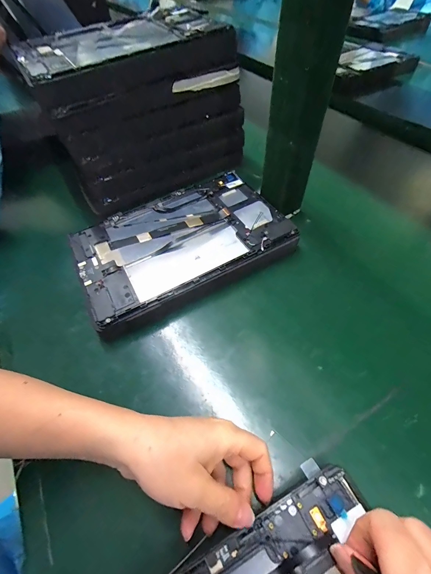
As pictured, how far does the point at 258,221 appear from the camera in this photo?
1.088ft

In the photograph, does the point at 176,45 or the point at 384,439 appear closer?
the point at 384,439

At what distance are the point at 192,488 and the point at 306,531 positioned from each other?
0.250ft

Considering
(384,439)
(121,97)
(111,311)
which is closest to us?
(384,439)

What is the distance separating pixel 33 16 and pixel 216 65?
33.5cm

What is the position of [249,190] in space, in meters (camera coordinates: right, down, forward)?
(0.046, -0.130, 0.371)

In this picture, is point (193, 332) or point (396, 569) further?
point (193, 332)

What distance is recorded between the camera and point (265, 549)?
165mm

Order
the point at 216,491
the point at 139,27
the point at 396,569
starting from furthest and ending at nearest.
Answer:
the point at 139,27 > the point at 216,491 > the point at 396,569

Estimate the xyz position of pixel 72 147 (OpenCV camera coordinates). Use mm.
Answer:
(-172, -168, 333)

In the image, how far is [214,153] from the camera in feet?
1.40

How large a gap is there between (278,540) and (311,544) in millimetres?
19

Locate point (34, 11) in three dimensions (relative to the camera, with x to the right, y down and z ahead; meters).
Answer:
(-0.287, -0.437, 0.436)

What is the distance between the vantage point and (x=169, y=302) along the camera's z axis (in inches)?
11.11

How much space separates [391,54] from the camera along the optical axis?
688 millimetres

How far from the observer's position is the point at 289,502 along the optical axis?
176mm

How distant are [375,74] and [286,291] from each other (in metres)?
0.67

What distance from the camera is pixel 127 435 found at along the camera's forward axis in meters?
0.16

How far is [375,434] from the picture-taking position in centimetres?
21.9

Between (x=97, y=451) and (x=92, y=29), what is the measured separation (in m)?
0.48

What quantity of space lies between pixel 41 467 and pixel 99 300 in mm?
145

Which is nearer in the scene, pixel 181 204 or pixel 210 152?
pixel 181 204

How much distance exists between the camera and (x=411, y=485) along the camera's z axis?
0.649 feet
